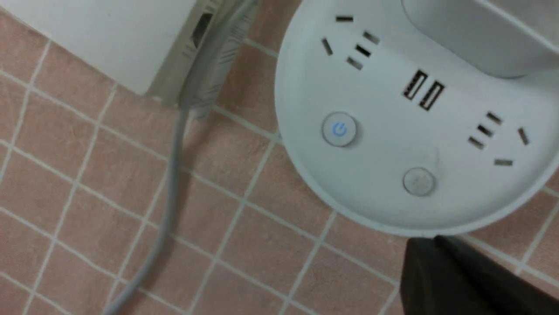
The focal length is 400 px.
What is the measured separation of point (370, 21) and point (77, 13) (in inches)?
5.27

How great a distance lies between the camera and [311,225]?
8.63 inches

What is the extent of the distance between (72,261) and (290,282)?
13.4 centimetres

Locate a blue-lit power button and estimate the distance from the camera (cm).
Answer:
(340,130), 17.9 cm

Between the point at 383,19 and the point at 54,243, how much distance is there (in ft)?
0.741

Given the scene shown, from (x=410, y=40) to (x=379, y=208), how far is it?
0.076 meters

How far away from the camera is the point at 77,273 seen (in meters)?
0.243

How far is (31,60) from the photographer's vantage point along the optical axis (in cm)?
23.1

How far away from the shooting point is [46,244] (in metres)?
0.244

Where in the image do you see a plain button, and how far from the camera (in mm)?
[419,181], 178 mm

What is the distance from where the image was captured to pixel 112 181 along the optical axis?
9.17 inches

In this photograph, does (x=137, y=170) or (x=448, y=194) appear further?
(x=137, y=170)

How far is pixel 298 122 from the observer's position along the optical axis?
18.4cm

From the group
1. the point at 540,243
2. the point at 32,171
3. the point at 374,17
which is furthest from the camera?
the point at 32,171

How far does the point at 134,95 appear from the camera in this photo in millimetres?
224

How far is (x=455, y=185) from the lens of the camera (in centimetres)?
17.7

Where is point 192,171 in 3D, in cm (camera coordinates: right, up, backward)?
(-5.4, -0.4, -22.5)

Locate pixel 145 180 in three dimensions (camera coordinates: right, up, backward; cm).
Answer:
(-8.2, -0.9, -23.0)

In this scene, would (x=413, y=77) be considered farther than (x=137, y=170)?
No
